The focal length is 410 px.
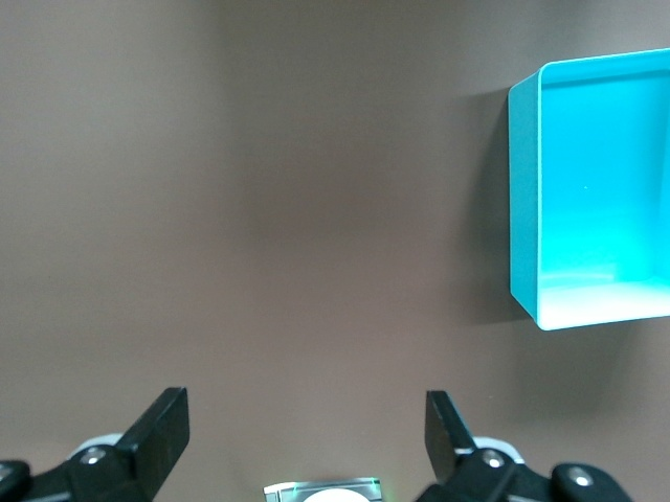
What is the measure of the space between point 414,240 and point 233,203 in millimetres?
261

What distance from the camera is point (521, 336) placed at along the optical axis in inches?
24.86

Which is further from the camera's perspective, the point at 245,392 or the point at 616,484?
the point at 245,392

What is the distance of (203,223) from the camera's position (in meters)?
0.57

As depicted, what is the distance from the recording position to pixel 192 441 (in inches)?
25.87

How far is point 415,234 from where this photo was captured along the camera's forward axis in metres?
0.59

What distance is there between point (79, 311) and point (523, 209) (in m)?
0.65

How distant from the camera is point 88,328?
1.983 ft

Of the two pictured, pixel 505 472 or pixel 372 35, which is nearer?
pixel 505 472

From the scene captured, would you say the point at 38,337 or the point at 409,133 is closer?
the point at 409,133

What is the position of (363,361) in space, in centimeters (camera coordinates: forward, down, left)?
(63.2, 17.0, -4.1)

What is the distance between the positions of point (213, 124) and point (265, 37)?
0.13 metres

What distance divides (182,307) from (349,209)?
28.7 cm

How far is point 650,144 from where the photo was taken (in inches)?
22.28

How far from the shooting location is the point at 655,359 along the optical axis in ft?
2.13

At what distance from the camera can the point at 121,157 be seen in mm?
546

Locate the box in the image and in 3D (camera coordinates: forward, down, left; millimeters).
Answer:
(523, 199), at (523, -69, -242)

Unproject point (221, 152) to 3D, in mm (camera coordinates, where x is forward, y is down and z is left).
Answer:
(549, -137, 158)
